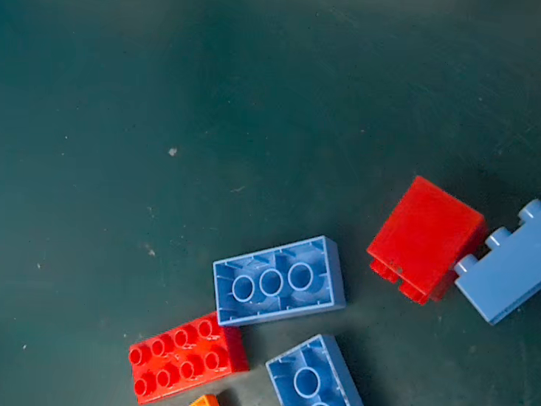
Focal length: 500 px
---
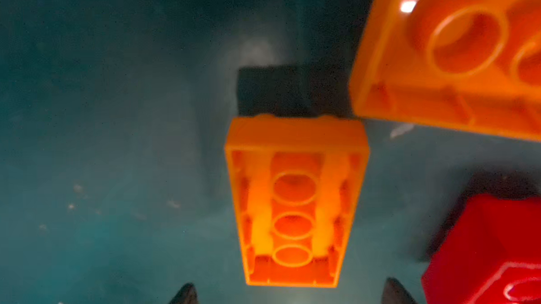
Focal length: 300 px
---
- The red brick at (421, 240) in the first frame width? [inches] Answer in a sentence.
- The true width of the red brick at (421, 240) in the first frame is 1.3 in.
